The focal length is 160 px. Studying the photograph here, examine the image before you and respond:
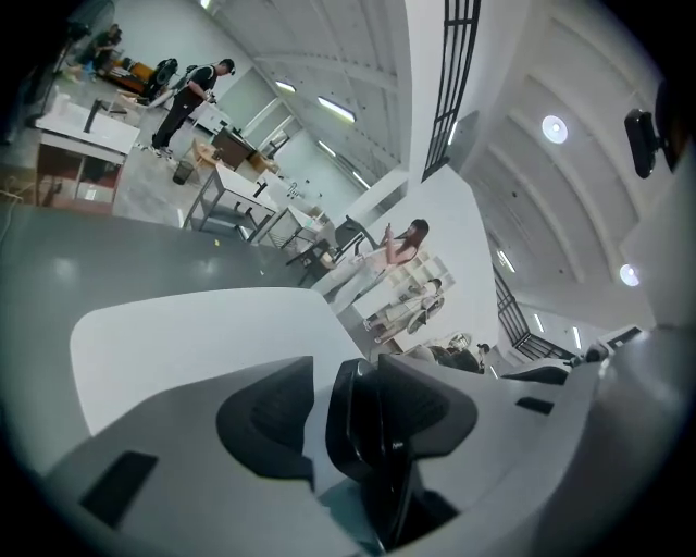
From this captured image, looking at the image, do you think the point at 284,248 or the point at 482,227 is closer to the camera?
the point at 284,248

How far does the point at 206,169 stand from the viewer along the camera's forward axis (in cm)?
218.0

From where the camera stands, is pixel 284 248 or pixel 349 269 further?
pixel 284 248

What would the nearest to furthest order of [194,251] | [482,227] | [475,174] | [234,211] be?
[194,251]
[234,211]
[482,227]
[475,174]

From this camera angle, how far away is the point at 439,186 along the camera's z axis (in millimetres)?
3241

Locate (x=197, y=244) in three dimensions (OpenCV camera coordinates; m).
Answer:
(-1.238, -0.246, 1.084)

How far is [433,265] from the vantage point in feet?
10.431

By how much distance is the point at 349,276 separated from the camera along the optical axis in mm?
1847

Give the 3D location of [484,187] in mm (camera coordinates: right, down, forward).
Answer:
(5391, -3358, 4838)

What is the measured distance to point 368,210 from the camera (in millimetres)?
2951

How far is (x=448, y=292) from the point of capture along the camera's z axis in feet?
10.370

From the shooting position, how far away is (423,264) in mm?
3233

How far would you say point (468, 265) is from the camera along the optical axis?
3047 mm

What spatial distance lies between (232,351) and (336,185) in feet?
23.978

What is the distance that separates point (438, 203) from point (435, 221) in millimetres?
436

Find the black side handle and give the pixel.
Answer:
(360,425)

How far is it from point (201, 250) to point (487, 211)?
882.8 centimetres

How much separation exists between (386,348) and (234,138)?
5703 mm
